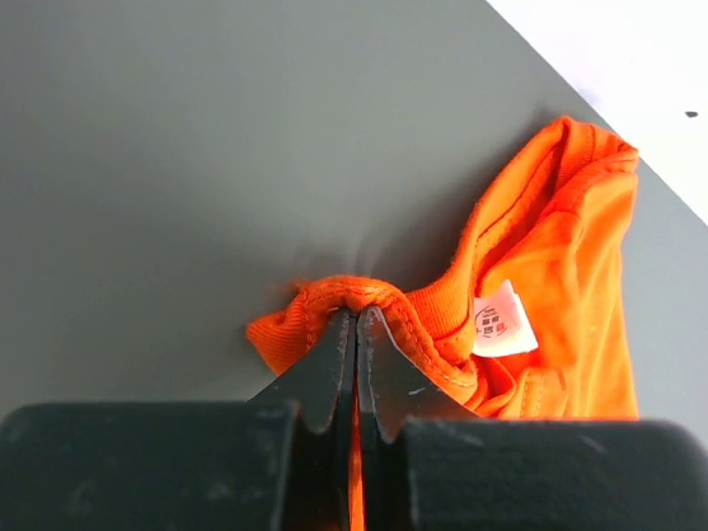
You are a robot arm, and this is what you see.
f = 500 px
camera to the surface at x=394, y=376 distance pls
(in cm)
~9.3 centimetres.

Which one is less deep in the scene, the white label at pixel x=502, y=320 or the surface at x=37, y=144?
The surface at x=37, y=144.

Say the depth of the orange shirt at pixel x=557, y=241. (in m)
~0.190 metres.

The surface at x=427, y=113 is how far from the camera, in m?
~0.167 metres.

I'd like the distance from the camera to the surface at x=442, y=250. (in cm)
~17.9 centimetres.

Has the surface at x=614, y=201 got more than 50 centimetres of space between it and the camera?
Nope.

